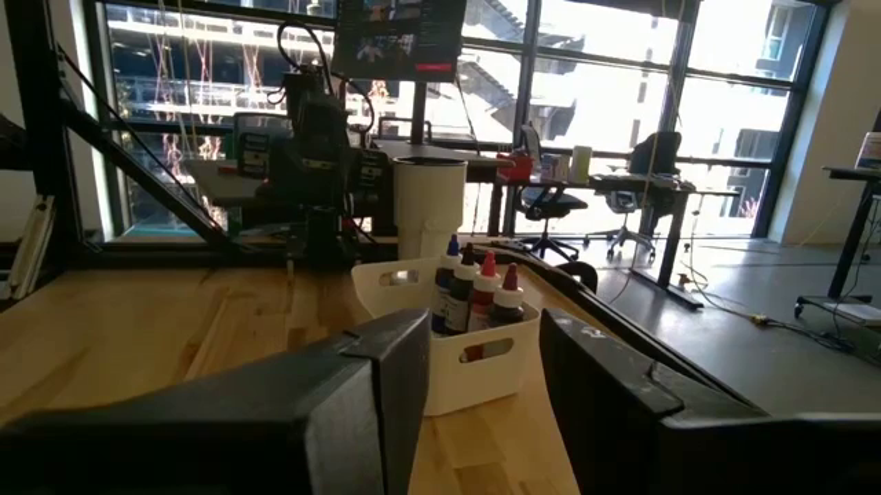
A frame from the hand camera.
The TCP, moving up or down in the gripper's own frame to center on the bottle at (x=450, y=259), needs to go 145 mm down.
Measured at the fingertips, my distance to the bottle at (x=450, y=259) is 430 mm.
